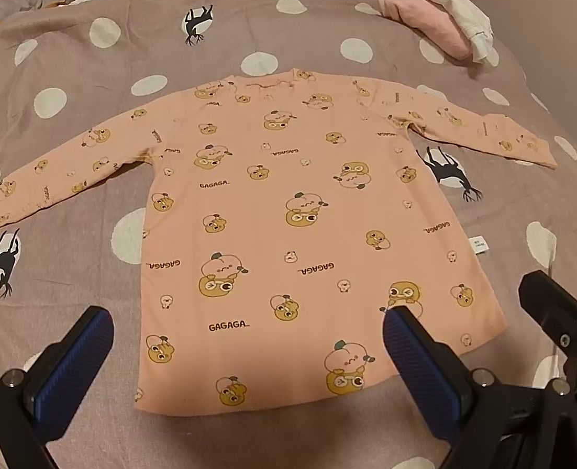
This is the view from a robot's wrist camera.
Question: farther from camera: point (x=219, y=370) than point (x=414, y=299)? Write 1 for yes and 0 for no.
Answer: 0

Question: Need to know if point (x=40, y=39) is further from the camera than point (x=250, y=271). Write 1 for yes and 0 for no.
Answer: 1

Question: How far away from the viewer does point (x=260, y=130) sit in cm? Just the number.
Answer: 43.4

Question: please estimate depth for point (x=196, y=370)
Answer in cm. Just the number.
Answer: 25.2

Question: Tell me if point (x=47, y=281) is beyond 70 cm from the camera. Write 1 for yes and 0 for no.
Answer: 0

